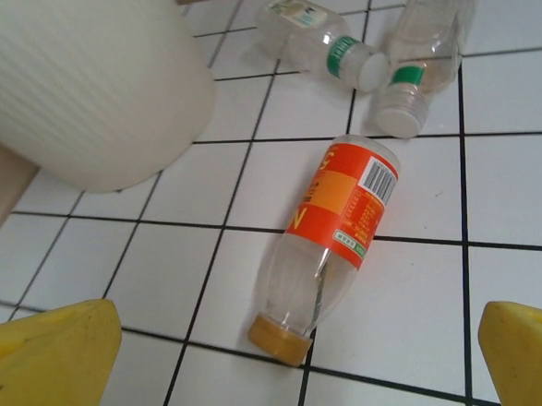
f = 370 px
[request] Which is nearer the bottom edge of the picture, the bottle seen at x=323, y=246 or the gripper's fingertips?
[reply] the gripper's fingertips
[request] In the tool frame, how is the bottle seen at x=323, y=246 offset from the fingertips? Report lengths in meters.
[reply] 0.02 to the right, then 0.07 down, then 0.12 forward
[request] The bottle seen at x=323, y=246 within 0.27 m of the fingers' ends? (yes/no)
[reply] yes
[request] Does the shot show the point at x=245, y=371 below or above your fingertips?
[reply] below
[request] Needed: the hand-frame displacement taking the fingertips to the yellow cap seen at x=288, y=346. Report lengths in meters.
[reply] 0.01 to the left, then 0.11 down, then 0.09 forward
